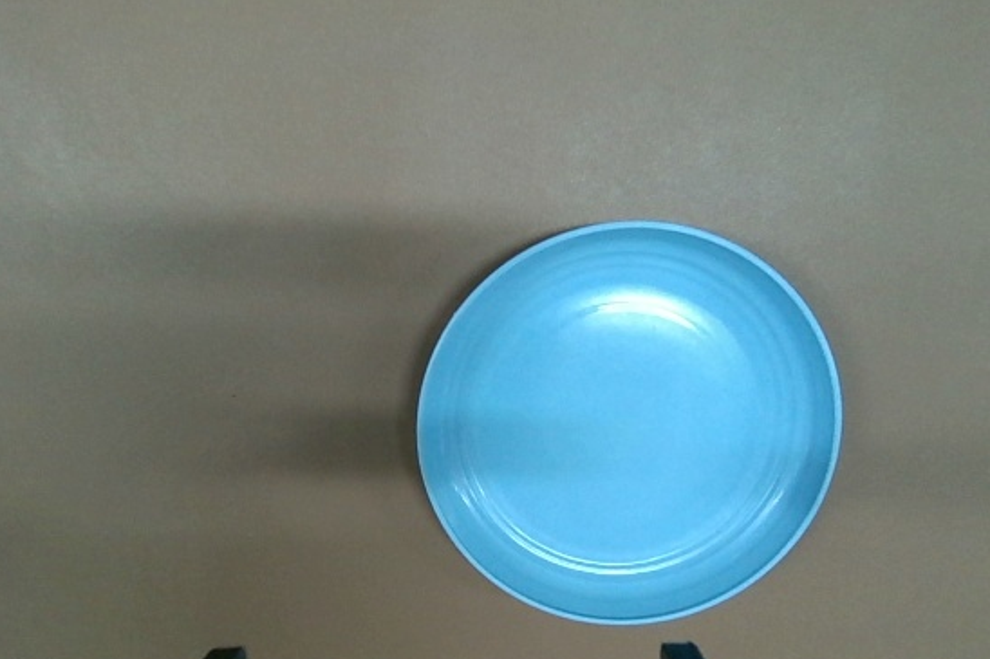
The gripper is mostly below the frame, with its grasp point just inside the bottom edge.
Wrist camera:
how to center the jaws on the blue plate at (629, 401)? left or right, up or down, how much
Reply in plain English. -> Shift it 74 mm to the right and 38 mm up.
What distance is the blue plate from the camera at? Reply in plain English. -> About 340 mm from the camera.
